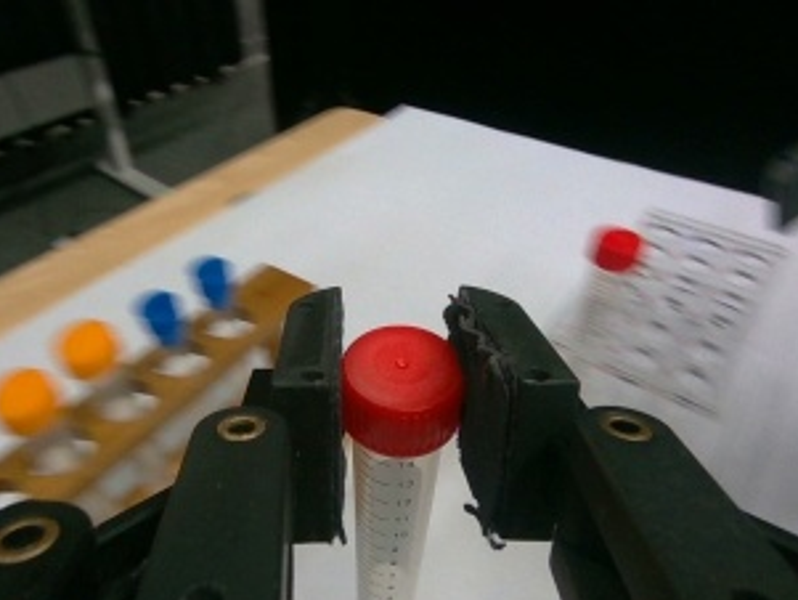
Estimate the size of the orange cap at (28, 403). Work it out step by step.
Actual span ≈ 2.1 cm
Edge pixels: (3, 378), (48, 423)
Span in the image = √((48 − 3)² + (423 − 378)²) = 64 px
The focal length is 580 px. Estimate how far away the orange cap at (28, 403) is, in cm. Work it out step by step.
Distance from the camera = focal length × actual span / span in the image = 580 × 2.1 / 64 = 19.0 cm
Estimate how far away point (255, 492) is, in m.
0.06
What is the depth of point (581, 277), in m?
0.43
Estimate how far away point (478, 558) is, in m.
0.27
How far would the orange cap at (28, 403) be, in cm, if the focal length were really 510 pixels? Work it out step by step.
Distance from the camera = focal length × actual span / span in the image = 510 × 2.1 / 64 = 16.7 cm
